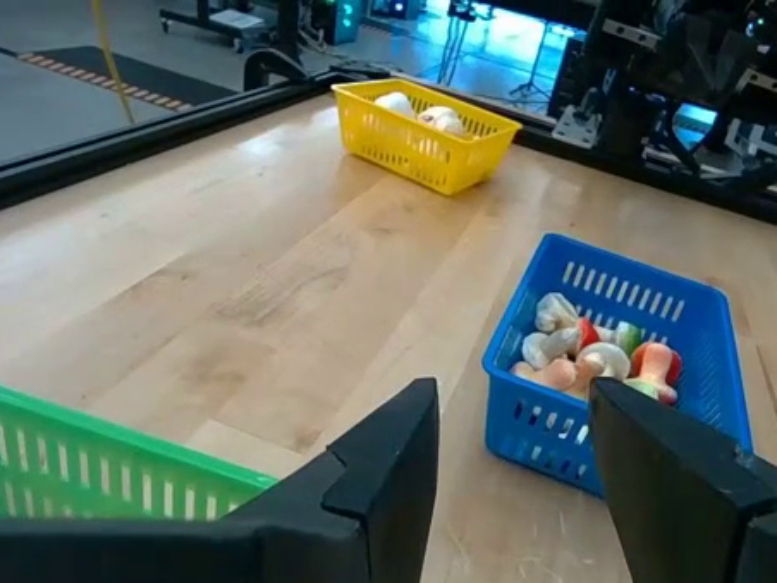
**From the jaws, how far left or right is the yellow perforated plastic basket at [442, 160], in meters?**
left 0.030 m

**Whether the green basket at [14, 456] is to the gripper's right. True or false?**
false

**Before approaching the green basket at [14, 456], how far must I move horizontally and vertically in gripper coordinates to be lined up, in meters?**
left 0.152 m, then down 0.046 m

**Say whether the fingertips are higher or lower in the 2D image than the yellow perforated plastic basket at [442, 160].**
lower

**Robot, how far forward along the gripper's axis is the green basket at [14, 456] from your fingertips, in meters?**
around 0.051 m

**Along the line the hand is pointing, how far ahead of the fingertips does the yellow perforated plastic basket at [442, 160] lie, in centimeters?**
around 41.3 cm

